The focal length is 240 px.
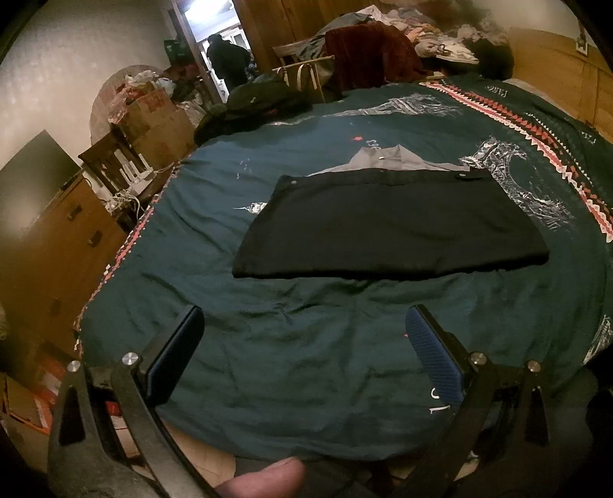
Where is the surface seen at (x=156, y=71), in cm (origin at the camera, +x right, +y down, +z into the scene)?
(-132.6, -156.8, 139.0)

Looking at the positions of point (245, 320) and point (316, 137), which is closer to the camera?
point (245, 320)

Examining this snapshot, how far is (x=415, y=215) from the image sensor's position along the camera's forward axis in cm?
36.3

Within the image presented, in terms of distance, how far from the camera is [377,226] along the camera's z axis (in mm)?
364

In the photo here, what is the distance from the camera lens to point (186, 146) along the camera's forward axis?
60.11 inches

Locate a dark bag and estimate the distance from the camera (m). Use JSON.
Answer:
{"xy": [264, 100], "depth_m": 0.891}

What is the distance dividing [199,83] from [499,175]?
2390 mm

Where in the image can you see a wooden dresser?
(50, 245)

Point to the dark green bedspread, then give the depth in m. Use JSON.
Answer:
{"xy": [291, 345], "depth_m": 0.278}

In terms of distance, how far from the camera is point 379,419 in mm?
197

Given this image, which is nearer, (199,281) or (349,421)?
(349,421)

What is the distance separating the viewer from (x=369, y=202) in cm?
40.9

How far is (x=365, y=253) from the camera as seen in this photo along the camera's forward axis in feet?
1.097

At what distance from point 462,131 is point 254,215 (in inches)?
25.53

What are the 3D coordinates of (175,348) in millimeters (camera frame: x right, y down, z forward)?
(-50, 41, 76)

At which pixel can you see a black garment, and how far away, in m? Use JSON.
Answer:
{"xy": [387, 226], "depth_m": 0.360}

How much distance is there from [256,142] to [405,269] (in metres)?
0.706

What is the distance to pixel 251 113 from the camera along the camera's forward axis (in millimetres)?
901

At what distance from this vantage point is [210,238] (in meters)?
0.453

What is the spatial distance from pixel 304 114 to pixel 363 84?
0.656 m

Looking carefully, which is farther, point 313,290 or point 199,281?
point 199,281
